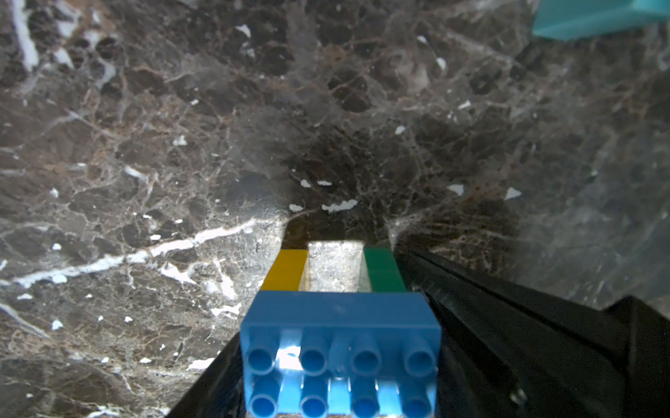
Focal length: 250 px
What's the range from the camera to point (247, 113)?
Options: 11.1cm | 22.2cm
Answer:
11.1cm
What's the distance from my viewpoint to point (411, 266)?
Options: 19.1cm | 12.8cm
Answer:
12.8cm
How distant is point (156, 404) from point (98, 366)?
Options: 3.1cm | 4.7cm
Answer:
4.7cm
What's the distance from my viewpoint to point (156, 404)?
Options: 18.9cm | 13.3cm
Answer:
18.9cm
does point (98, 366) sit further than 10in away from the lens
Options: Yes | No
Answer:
No
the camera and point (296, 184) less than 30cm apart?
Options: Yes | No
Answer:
Yes
